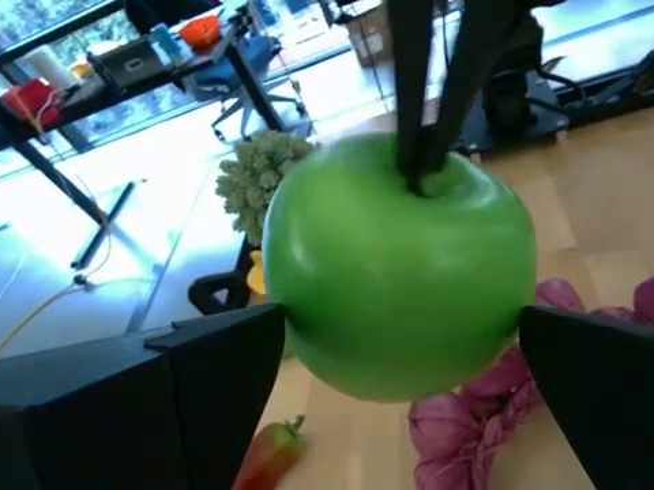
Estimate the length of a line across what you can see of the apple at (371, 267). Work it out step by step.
Actual size: about 7.2 cm
Edges: (265, 267), (536, 267)
Size in pixels = 536 - 265 = 271 px
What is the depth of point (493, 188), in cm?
12.0
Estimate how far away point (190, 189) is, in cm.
270.9
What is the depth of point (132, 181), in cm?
301.1
